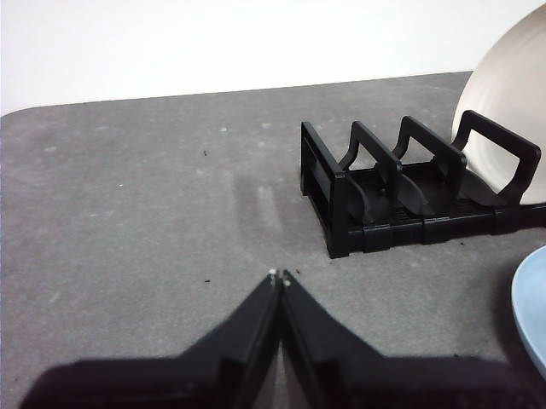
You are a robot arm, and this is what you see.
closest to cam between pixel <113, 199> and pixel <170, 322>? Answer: pixel <170, 322>
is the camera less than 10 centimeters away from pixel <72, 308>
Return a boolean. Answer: false
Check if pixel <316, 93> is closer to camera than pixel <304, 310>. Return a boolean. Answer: false
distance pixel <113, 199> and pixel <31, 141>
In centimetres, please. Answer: about 25.2 centimeters
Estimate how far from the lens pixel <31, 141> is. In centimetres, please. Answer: about 56.7 centimeters
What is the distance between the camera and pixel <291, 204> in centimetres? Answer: about 39.8 centimeters
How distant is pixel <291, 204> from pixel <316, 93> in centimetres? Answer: about 38.7 centimeters
